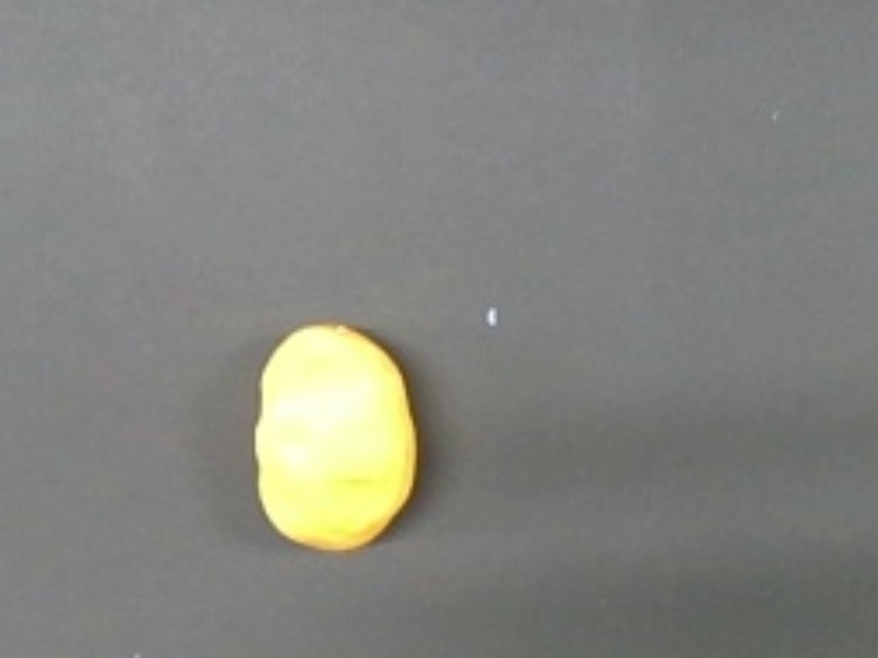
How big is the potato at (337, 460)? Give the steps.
True span ≈ 9.3 cm
Endpoints: (337, 323), (337, 551)
Span in the image = 551 − 323 = 228 px
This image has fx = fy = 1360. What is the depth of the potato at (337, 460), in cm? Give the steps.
Distance from the camera = focal length × true span ÷ span in the image = 1360 × 9.3 ÷ 228 = 55.5 cm
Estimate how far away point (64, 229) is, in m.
0.572
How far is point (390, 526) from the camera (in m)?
0.590
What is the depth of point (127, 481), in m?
0.589
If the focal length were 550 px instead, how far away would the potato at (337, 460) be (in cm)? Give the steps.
Distance from the camera = focal length × true span ÷ span in the image = 550 × 9.3 ÷ 228 = 22.4 cm
